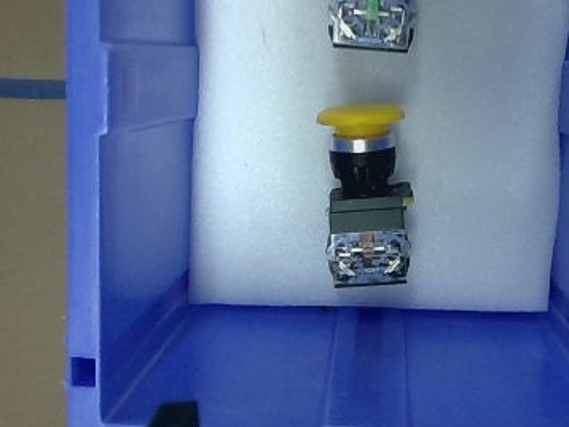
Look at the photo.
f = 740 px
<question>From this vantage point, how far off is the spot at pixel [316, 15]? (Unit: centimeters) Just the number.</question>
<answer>33.5</answer>
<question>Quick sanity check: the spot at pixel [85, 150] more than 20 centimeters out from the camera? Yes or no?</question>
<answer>Yes.</answer>
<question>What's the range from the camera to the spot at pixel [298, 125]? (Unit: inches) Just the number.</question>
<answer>13.6</answer>
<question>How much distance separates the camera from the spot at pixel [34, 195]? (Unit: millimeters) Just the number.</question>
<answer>399</answer>
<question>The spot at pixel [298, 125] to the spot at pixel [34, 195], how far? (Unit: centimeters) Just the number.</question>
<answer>14.7</answer>
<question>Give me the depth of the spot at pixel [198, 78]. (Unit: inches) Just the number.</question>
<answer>13.6</answer>
